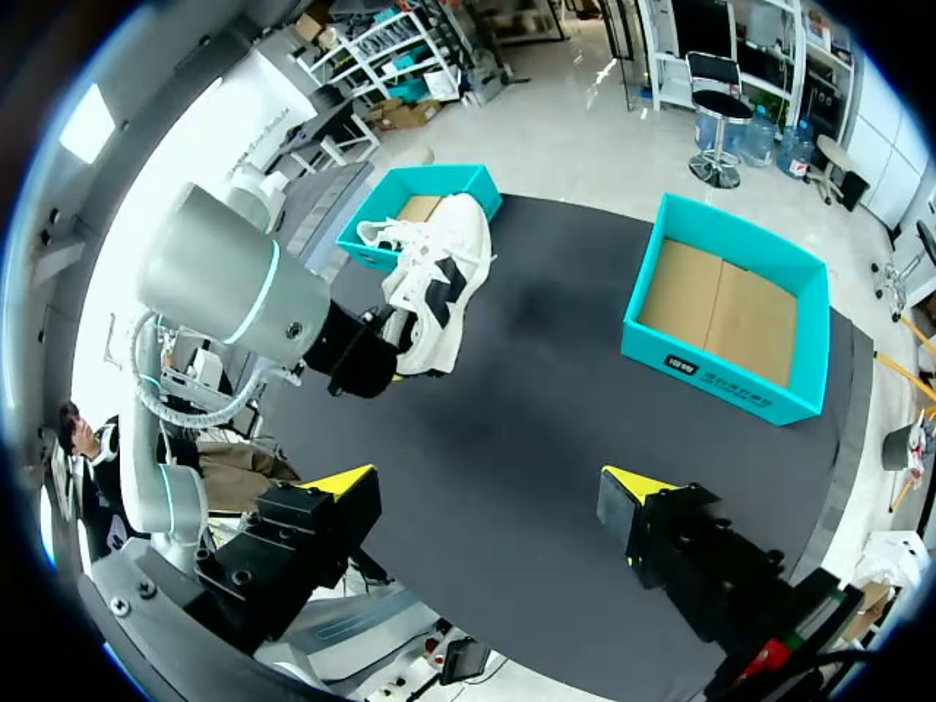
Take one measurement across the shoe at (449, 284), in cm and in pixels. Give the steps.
Actual size ≈ 15.1 cm
Edges: (387, 299), (488, 275)
Size in the image = √((488 − 387)² + (299 − 275)²) = 104 px
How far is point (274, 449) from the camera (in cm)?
173.6
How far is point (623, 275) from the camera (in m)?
0.575
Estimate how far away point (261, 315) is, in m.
0.186
